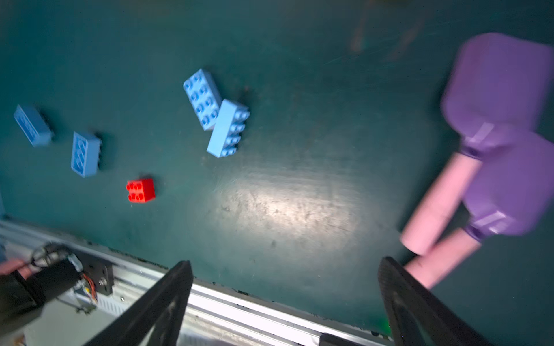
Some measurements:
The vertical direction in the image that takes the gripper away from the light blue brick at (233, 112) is down.
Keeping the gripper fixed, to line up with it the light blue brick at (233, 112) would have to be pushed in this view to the right.
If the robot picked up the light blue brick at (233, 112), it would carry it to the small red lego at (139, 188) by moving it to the left in the frame.
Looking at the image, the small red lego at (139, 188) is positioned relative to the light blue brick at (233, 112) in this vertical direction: down.
